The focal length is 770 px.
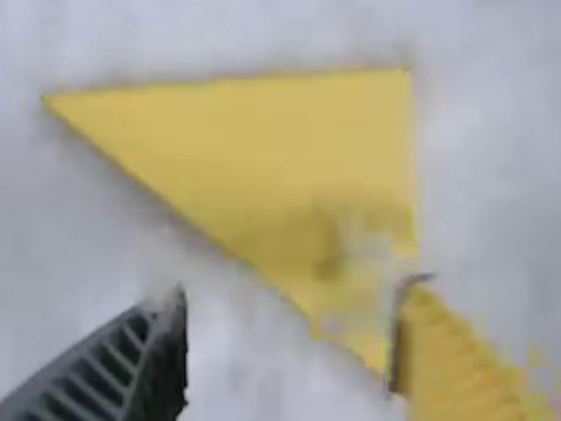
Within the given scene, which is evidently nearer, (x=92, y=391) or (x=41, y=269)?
(x=92, y=391)

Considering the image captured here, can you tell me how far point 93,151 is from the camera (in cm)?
14.5

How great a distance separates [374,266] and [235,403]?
0.039m

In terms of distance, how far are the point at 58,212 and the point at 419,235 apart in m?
0.070

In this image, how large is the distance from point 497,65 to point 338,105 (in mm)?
31

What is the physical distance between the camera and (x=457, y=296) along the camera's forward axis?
15.3 centimetres

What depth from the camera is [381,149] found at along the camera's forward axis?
0.148m

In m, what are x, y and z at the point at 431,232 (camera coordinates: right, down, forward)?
(0.029, 0.004, 0.152)

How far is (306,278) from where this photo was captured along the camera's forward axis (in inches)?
6.03

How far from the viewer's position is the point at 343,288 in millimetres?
154

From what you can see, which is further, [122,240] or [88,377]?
[122,240]

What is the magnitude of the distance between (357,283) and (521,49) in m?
0.054

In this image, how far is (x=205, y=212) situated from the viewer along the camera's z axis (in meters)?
0.147

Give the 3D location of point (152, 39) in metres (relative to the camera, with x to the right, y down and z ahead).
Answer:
(-0.024, -0.032, 0.141)

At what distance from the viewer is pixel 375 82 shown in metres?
0.145

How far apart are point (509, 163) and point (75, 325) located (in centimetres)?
9.0

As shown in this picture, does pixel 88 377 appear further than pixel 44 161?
No

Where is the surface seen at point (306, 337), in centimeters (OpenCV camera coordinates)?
(0.5, 2.5, 15.6)

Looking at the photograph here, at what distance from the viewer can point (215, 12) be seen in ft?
0.463

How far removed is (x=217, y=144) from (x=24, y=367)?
0.059m

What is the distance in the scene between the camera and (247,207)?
5.83 inches
